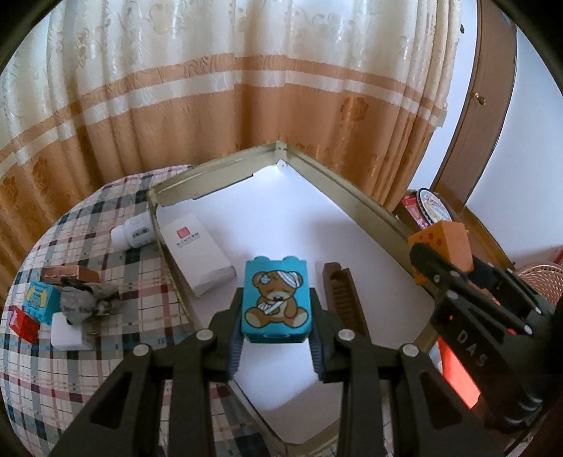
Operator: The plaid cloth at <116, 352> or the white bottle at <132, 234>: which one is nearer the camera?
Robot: the plaid cloth
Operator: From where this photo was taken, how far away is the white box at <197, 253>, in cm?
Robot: around 17.7cm
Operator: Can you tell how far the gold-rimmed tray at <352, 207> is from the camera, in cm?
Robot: around 23.2cm
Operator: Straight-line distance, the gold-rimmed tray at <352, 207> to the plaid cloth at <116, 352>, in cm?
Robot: around 28.7cm
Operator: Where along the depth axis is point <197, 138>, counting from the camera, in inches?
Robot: around 13.2in
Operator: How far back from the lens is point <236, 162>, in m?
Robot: around 0.268m
